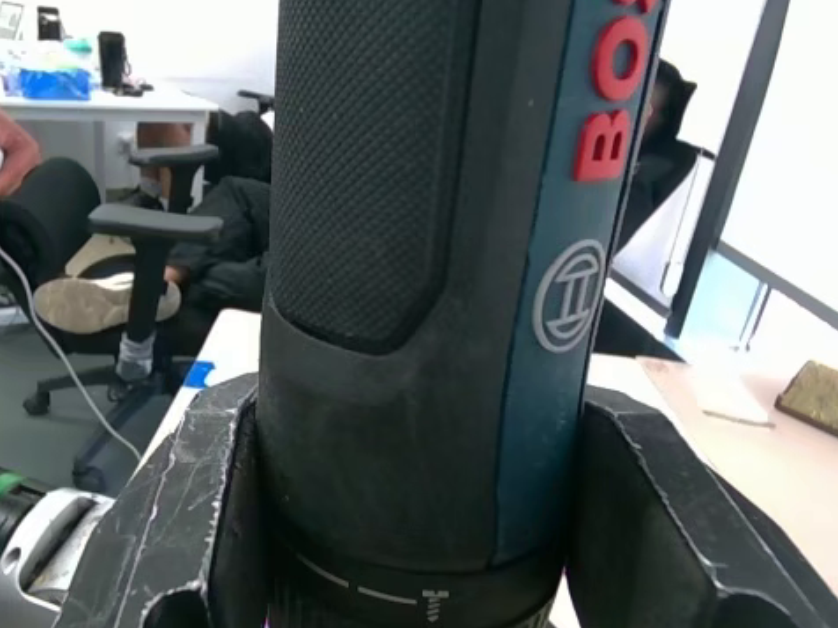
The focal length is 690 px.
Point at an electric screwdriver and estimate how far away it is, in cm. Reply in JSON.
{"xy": [467, 44], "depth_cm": 5.5}
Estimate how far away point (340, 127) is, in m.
0.060
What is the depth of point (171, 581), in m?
0.057
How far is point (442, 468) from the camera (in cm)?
6.6
